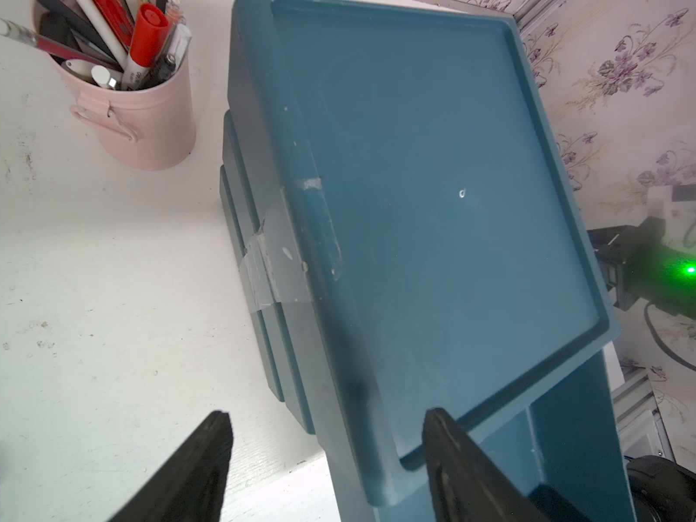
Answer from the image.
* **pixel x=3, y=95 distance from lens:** 25 centimeters.
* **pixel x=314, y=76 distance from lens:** 13 centimeters.
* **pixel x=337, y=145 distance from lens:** 13 centimeters.
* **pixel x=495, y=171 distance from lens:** 17 centimeters.
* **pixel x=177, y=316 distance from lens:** 28 centimeters.
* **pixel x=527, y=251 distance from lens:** 17 centimeters.
